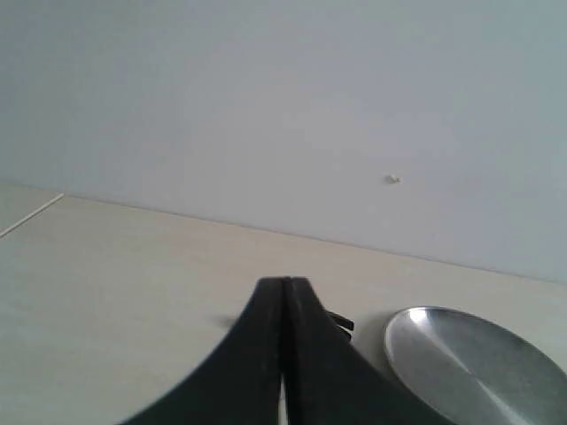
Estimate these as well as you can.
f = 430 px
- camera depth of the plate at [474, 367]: 47.9 centimeters
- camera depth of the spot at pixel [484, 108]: 61.9 centimeters
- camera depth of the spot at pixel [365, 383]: 7.0 centimeters
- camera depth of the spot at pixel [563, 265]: 70.1 centimeters
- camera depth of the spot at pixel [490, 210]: 67.6 centimeters
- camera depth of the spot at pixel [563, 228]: 67.8 centimeters
